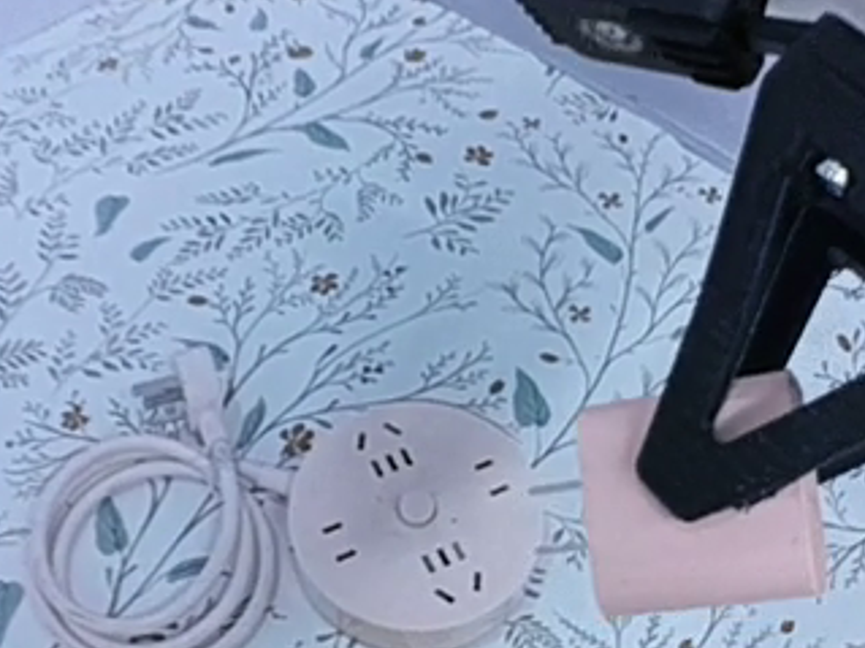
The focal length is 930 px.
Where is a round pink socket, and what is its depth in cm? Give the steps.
Position in the image: (413, 532)
Opposite edges: (295, 557), (531, 498)
Size in pixels = √((531 − 295)² + (557 − 498)²) = 243 px
Physical size ≈ 9.5 cm
Depth = focal length × physical size ÷ size in pixels = 930 × 9.5 ÷ 243 = 36.4 cm
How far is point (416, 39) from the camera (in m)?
0.566
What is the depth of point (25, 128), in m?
0.477
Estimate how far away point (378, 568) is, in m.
0.338
